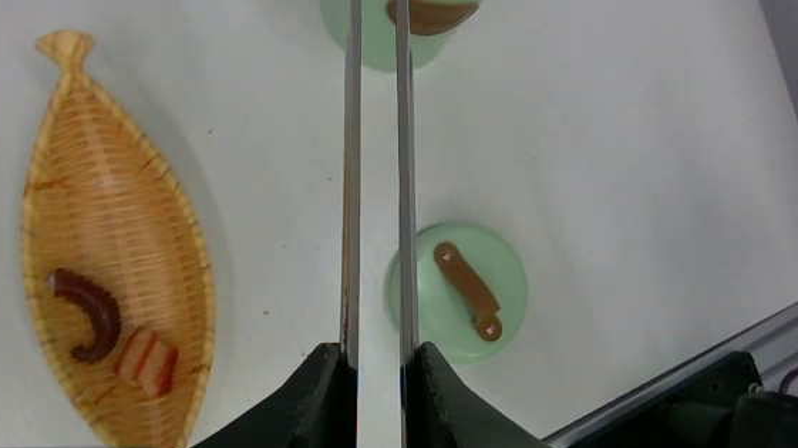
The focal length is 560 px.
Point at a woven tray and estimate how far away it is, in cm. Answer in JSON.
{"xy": [107, 214], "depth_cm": 36.1}
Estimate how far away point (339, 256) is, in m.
0.408
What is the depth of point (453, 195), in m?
0.432
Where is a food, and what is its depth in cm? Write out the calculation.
Pixel: (70, 285)
Edge pixels: (77, 274), (103, 357)
Size in the image = sqrt((103 - 77)**2 + (357 - 274)**2) = 87 px
True size ~ 5.4 cm
Depth = focal length * true size / size in the image = 560 * 5.4 / 87 = 34.8 cm
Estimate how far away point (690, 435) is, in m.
0.417
